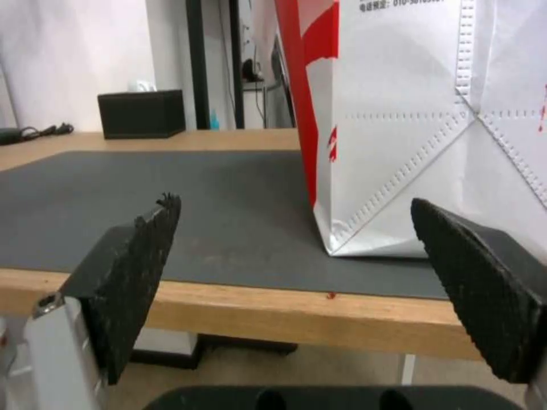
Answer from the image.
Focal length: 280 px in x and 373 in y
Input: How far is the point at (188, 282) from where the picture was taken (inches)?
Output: I'd say 10.1 inches.
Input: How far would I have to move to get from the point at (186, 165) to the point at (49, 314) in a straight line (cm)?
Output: Around 50.3 centimeters, point to point.
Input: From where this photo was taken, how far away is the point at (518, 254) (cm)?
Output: That's 8.2 centimeters.
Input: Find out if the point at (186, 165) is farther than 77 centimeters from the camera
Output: nope
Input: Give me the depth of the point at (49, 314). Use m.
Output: Looks like 0.066 meters.
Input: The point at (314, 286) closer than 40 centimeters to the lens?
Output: yep
